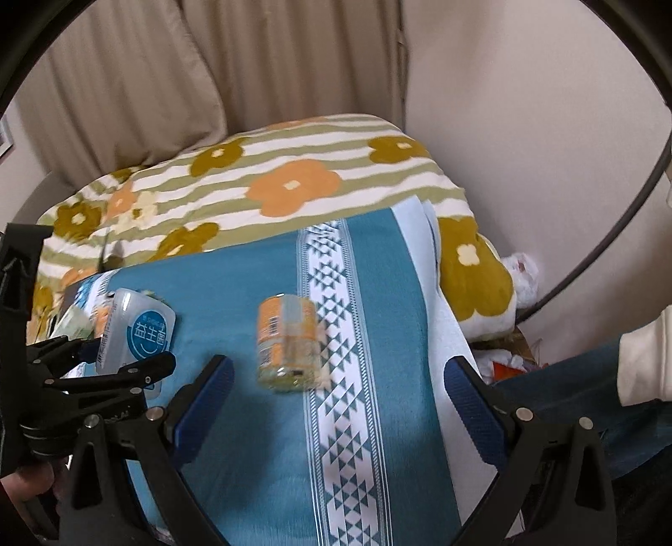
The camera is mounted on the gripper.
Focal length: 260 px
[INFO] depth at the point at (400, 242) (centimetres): 34
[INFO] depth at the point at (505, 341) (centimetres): 64
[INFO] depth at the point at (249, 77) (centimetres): 92
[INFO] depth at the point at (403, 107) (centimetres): 109
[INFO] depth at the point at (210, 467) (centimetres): 19
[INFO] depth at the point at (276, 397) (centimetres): 24
